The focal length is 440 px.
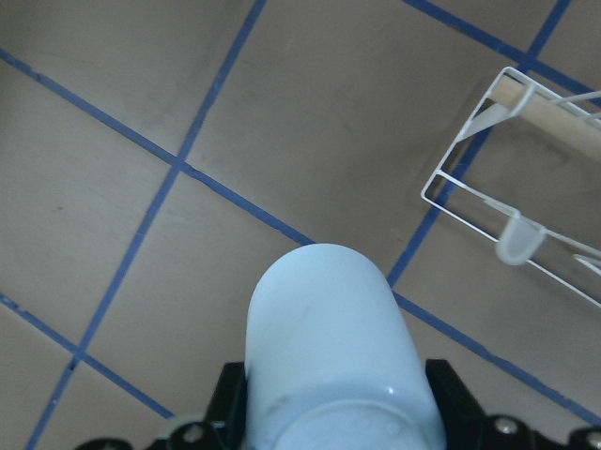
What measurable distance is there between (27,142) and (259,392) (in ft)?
1.534

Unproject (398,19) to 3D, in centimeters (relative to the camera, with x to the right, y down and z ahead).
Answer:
(8.6, -18.5, 39.2)

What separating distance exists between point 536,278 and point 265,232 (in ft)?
0.826

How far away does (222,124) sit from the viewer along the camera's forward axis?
0.429 meters

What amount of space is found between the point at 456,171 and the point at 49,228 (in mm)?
424

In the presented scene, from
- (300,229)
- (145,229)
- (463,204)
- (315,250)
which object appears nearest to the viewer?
(315,250)

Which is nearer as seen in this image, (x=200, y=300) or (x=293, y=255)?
(x=293, y=255)

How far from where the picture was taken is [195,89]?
431 mm

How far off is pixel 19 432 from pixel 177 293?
0.878 ft

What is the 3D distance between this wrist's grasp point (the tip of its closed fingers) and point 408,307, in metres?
0.266

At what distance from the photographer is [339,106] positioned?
40.7cm

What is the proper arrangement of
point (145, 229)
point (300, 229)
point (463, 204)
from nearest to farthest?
point (463, 204) → point (300, 229) → point (145, 229)

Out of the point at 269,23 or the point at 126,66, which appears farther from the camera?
the point at 126,66

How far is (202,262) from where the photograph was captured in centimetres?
44.5

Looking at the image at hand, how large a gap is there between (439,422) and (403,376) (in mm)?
19

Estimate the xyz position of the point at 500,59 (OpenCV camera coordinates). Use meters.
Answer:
(0.172, -0.144, 0.379)

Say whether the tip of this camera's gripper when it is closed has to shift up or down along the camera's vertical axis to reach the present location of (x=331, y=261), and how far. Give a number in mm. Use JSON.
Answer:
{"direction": "up", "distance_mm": 44}

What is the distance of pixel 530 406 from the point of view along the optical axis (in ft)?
1.304

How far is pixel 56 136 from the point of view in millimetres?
462

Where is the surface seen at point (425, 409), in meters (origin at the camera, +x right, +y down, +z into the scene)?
(0.033, 0.049, 0.116)

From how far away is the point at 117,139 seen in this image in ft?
1.477

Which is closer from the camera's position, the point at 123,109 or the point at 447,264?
the point at 447,264

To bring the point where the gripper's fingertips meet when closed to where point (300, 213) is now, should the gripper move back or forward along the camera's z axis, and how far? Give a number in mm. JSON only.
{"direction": "forward", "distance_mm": 262}

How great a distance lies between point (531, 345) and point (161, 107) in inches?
16.44

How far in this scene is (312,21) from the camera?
405 millimetres

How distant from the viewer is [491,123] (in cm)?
35.9

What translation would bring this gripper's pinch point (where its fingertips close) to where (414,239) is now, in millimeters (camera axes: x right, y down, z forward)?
(92, -44, 244)
